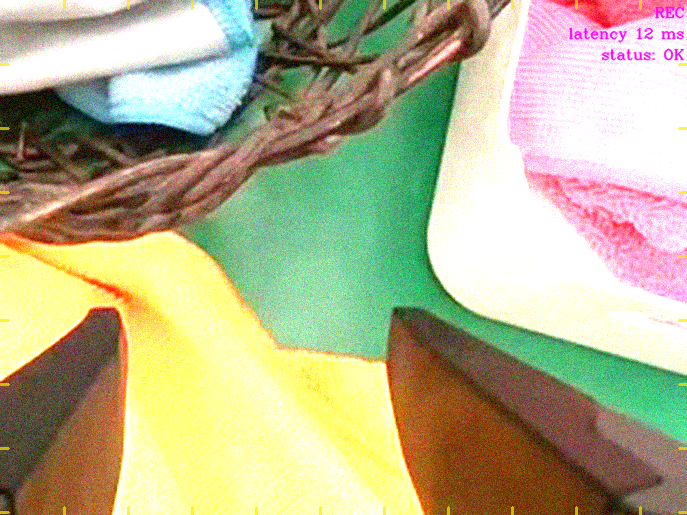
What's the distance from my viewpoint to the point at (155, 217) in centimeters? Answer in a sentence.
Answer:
The camera is separated from the point at (155, 217) by 13.1 cm.
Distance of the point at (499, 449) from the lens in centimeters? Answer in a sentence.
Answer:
The picture puts the point at (499, 449) at a depth of 8.0 cm.
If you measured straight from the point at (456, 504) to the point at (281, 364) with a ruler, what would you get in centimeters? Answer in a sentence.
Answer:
The direct distance between the point at (456, 504) and the point at (281, 364) works out to 13.8 cm.
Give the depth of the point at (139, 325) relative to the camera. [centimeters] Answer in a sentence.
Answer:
The depth of the point at (139, 325) is 21.2 cm.
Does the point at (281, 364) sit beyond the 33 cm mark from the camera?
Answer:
No
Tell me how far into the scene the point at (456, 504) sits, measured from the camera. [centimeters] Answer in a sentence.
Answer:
Looking through the camera, the point at (456, 504) is about 9.0 cm away.
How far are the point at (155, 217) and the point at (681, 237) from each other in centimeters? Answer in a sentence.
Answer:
As the crow flies, the point at (155, 217) to the point at (681, 237) is 17.2 cm.
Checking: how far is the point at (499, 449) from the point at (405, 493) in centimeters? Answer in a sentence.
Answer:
The distance from the point at (499, 449) to the point at (405, 493) is 14.5 cm.
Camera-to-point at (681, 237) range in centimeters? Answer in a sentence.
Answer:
The point at (681, 237) lies at roughly 24.2 cm from the camera.
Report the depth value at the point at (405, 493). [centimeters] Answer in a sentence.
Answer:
From the lens, the point at (405, 493) is about 21.7 cm away.
